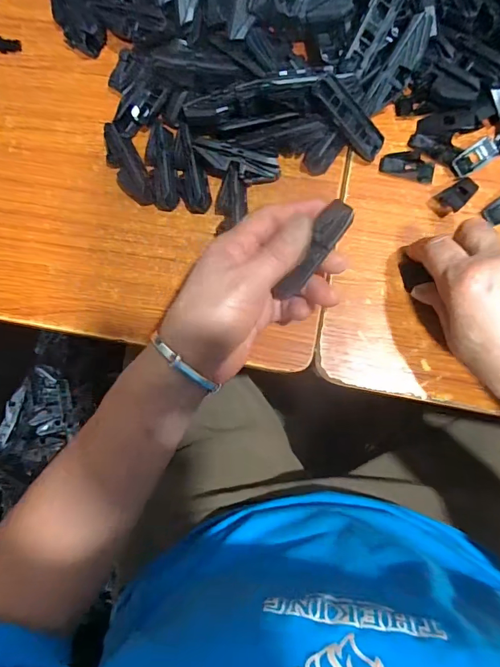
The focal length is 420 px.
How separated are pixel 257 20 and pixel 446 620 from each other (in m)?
0.422

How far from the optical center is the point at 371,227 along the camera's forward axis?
13.30 inches

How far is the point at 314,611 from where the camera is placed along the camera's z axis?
0.740 feet

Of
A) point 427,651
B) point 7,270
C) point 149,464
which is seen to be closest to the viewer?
point 427,651

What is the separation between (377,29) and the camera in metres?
0.314

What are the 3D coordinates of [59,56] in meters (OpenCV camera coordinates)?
(-0.177, -0.256, 0.390)

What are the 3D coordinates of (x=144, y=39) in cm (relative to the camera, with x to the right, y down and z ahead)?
(-8.8, -24.5, 35.2)

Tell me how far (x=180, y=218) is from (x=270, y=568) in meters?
0.275

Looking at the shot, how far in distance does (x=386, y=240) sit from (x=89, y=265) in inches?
9.66

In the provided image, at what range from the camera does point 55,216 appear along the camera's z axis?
36.8 cm

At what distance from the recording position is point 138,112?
0.356 metres

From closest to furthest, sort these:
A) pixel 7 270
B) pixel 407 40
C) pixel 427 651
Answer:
pixel 427 651
pixel 407 40
pixel 7 270

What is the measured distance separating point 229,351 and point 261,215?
100mm

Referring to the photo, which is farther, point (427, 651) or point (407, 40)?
point (407, 40)

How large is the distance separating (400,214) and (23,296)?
12.46 inches

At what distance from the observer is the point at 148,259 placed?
35.0cm

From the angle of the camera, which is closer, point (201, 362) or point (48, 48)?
point (201, 362)

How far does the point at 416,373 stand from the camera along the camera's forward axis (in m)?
0.322

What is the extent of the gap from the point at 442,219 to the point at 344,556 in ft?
0.868

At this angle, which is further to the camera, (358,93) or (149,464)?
(358,93)

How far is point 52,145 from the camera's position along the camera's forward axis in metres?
0.378

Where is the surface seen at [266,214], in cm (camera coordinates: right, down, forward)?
(1.2, -8.3, 29.2)

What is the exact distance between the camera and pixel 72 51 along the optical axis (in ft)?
1.273
